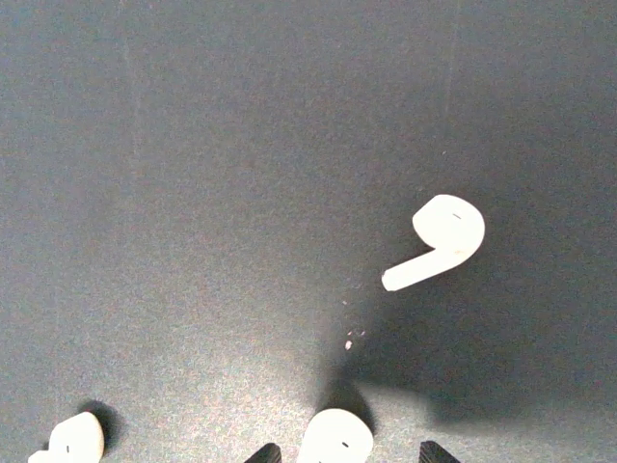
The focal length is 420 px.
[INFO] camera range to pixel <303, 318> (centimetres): 13
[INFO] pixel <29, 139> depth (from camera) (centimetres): 15
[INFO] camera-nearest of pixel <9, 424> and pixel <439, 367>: pixel <439, 367>
